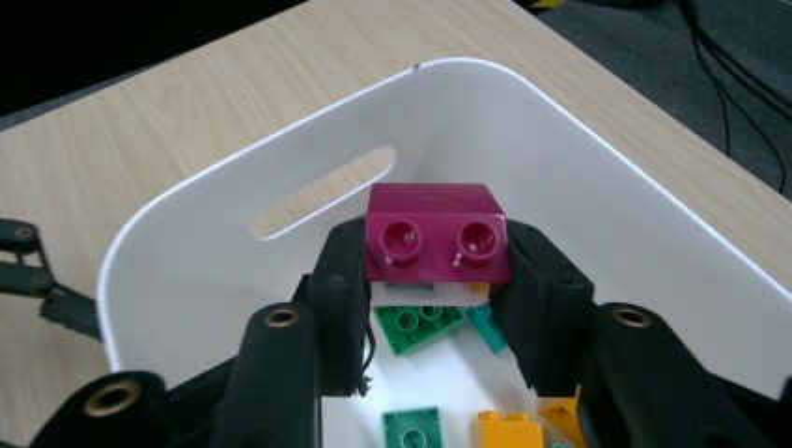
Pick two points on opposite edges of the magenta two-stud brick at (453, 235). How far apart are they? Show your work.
Actual size ≈ 3.2 cm
Endpoints: (365, 235), (507, 235)
Size in pixels = 507 - 365 = 142 px
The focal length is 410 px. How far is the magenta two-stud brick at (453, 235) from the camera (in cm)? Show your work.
Depth = focal length × actual size / size in pixels = 410 × 3.2 / 142 = 9.2 cm
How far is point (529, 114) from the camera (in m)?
0.176
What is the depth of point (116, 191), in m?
0.326
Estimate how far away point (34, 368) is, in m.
0.263
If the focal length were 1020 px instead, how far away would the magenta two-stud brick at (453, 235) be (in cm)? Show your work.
Depth = focal length × actual size / size in pixels = 1020 × 3.2 / 142 = 23.0 cm
